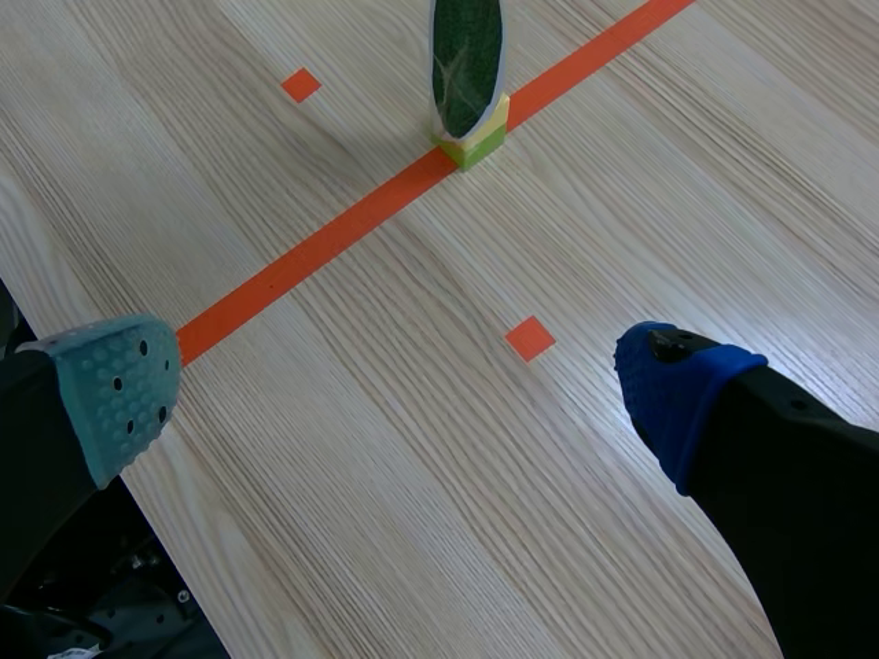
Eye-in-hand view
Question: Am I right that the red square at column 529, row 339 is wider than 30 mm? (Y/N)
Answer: N

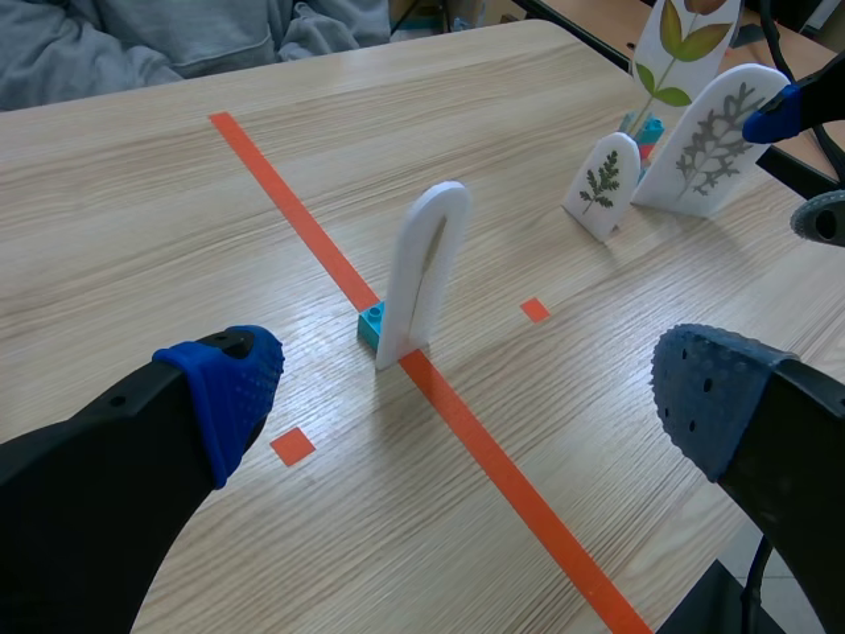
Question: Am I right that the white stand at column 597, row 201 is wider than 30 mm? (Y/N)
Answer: Y

